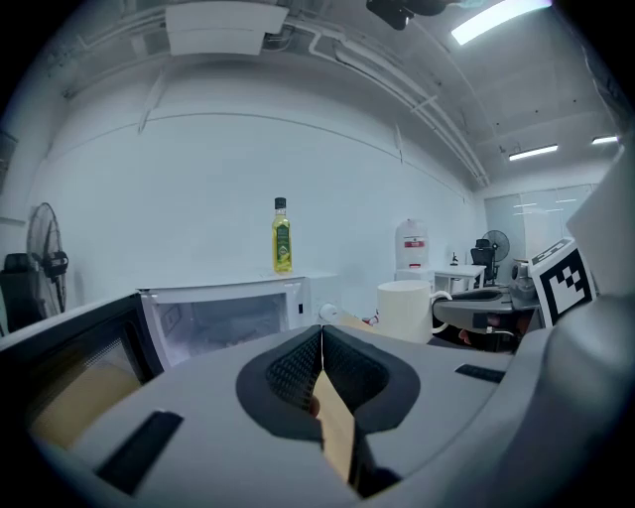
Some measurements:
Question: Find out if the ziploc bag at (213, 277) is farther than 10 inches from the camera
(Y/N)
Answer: I don't see the ziploc bag anywhere in the frame.

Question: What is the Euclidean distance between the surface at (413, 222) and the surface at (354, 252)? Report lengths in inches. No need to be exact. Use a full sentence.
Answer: A straight line from the surface at (413, 222) to the surface at (354, 252) would be 27 inches long.

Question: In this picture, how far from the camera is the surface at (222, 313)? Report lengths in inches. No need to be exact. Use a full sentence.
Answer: The distance between the lens and the surface at (222, 313) is 18 inches.

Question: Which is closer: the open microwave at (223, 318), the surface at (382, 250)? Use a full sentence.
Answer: Of the open microwave at (223, 318) and the surface at (382, 250), the lower depth value goes to the open microwave at (223, 318).

